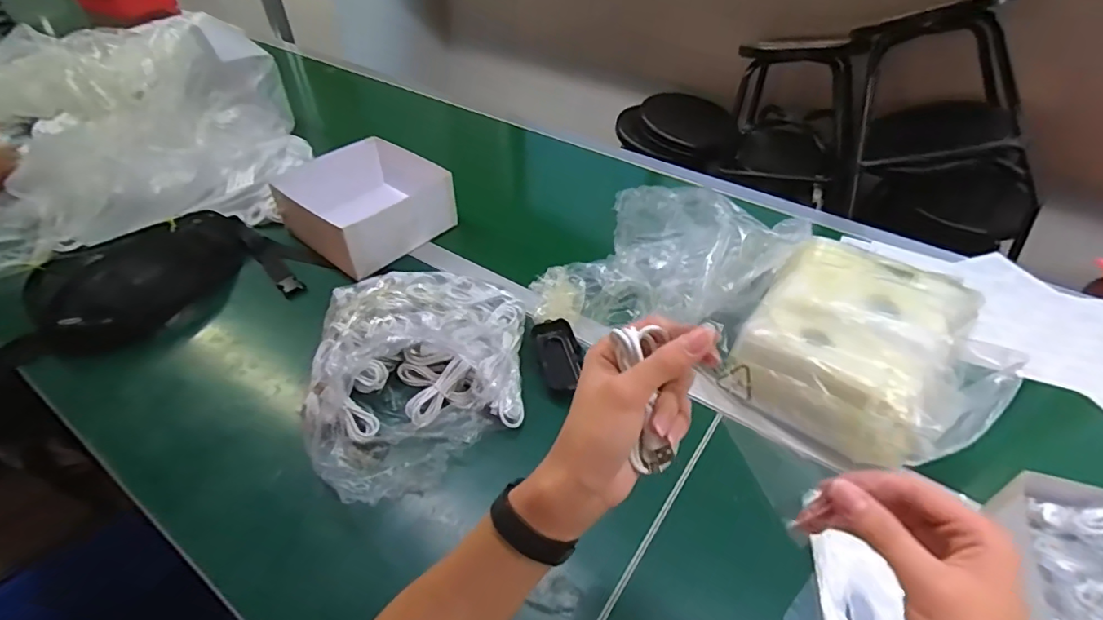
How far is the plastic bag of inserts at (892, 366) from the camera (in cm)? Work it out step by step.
Edge pixels: (751, 308), (995, 421)
Actual size ~ 29.8 cm
Size in the image = sqrt((995 - 751)**2 + (421 - 308)**2) = 269 px
Focal length ~ 540 px
Depth = focal length * actual size / size in the image = 540 * 29.8 / 269 = 59.8 cm
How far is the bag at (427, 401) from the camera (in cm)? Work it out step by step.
Edge pixels: (395, 271), (395, 498)
Actual size ~ 26.0 cm
Size in the image = 498 - 271 = 227 px
Depth = focal length * actual size / size in the image = 540 * 26.0 / 227 = 61.9 cm
